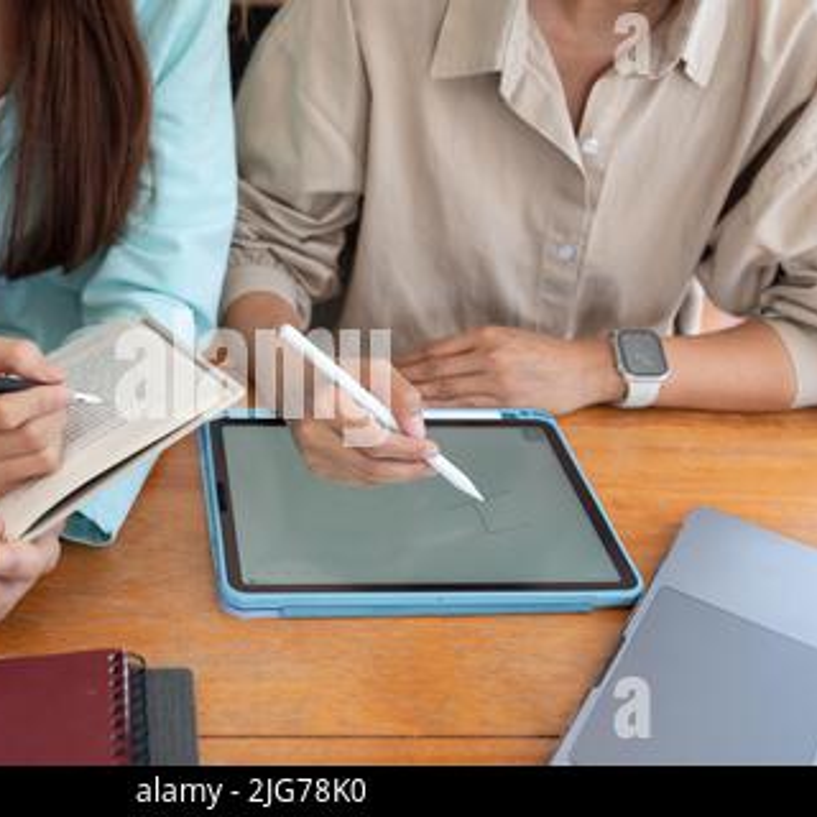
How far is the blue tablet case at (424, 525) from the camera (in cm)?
76.1
